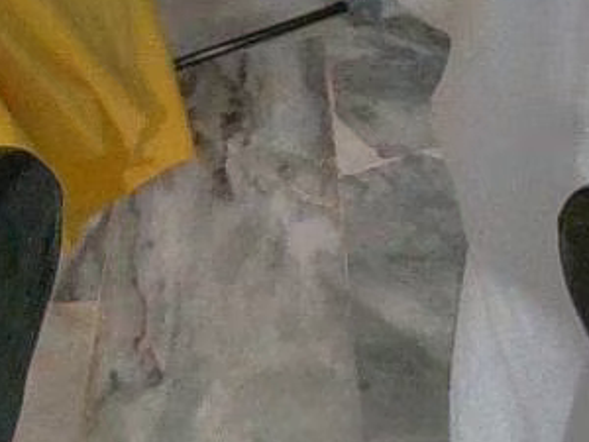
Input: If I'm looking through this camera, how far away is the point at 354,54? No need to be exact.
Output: 119 centimetres
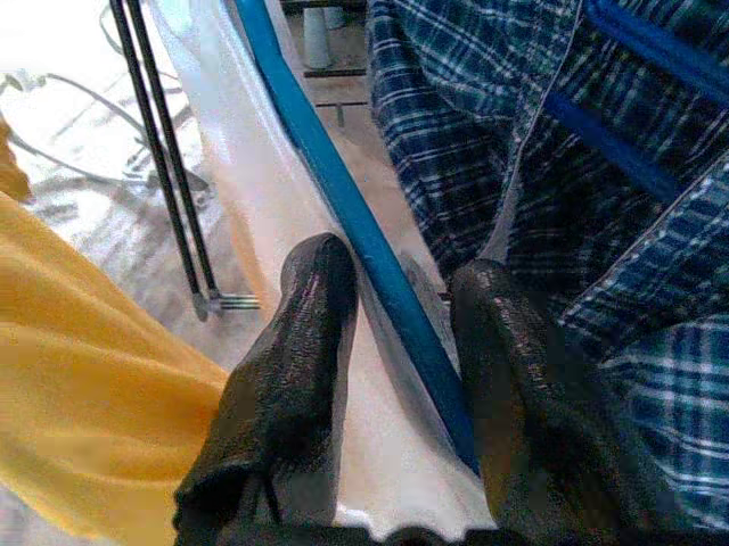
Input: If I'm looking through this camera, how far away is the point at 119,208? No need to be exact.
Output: 103 centimetres
